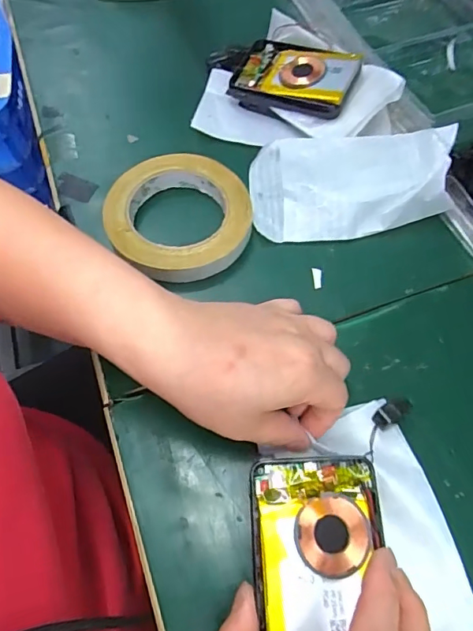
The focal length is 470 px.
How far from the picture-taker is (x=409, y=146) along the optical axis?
1.240 feet

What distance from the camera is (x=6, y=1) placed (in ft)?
1.76

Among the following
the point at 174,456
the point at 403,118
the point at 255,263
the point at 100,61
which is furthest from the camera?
the point at 100,61

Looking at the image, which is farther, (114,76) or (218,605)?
(114,76)

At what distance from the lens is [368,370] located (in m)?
0.33

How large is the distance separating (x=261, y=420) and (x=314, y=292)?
0.432ft

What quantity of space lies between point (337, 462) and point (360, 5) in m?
0.49

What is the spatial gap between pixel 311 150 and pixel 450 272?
148 millimetres

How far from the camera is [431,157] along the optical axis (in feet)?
1.19

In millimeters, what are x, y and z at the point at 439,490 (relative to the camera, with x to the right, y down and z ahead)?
(125, 108, 291)

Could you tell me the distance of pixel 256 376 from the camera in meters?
0.24

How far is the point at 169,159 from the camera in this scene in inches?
15.61

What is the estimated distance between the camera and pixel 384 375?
0.33m

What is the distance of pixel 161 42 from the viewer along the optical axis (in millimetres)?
509

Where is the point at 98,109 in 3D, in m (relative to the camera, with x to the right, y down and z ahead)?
(-0.131, -0.195, 0.450)

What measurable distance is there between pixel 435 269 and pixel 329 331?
0.397ft

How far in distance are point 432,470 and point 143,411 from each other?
0.618ft

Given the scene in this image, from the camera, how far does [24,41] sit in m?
0.50

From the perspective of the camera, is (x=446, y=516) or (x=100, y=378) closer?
(x=446, y=516)

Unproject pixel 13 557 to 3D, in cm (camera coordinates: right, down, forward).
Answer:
(-9.1, 9.8, 19.3)

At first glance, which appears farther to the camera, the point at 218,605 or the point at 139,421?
the point at 139,421

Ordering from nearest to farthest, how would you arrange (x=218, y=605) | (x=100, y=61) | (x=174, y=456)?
(x=218, y=605) → (x=174, y=456) → (x=100, y=61)

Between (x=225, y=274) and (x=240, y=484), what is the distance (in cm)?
15.5
